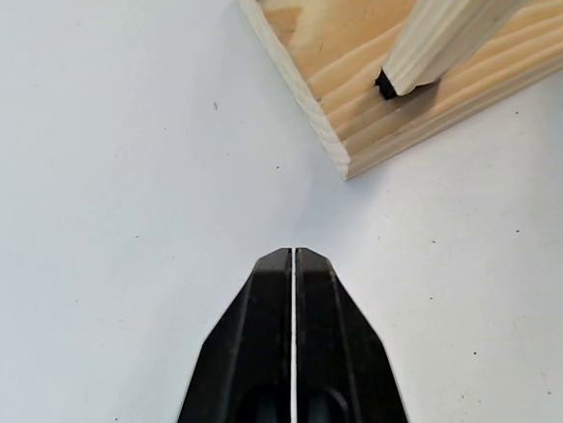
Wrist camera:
**Question:** How far does the camera sit from the surface at (x=439, y=386)? Roughly is fine.
**Answer:** 138 mm from the camera.

**Question:** What's the range from the camera to the surface at (x=209, y=136)? Roughly is fine.
**Answer:** I'd estimate 173 mm.

**Question:** nearer the camera? the surface at (x=525, y=169) or the surface at (x=537, y=401)
**Answer:** the surface at (x=537, y=401)

**Question:** Let me know the depth of the surface at (x=70, y=232). Roughly is fine.
**Answer:** That's 158 mm.

